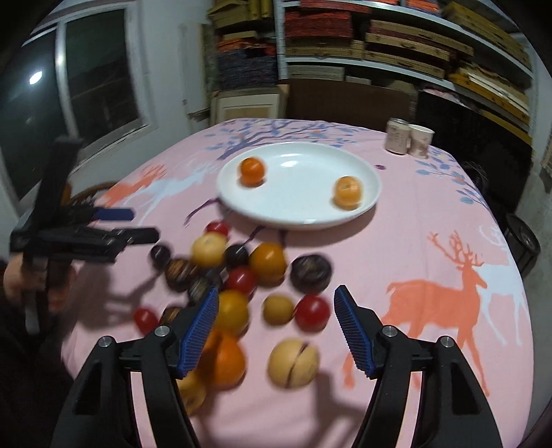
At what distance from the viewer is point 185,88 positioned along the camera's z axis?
4.043 feet

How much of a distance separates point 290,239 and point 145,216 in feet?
0.817

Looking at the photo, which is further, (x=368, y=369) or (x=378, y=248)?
(x=378, y=248)

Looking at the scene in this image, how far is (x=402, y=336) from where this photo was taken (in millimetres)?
68

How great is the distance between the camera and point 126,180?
0.415m

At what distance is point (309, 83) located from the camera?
3.804 ft

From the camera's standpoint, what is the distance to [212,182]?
37.9 centimetres

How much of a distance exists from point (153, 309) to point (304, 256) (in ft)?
0.572

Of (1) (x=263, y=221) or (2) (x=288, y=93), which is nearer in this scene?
(1) (x=263, y=221)

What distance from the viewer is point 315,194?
323 mm

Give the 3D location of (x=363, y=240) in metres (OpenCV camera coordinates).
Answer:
(0.108, 0.006, 0.255)

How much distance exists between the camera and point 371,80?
103.1 centimetres

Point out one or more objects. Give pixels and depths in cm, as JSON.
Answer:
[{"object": "small tan fruit", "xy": [278, 309], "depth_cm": 17.3}, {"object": "pale split fruit", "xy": [293, 362], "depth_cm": 13.0}, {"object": "red fruit", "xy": [312, 313], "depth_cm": 16.6}]

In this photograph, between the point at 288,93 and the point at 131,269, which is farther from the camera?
the point at 288,93

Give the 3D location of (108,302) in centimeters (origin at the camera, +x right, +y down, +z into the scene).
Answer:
(-20.8, 8.3, 19.0)

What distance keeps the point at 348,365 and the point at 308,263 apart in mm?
106

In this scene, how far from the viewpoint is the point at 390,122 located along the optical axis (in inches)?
17.44

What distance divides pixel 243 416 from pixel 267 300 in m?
0.106
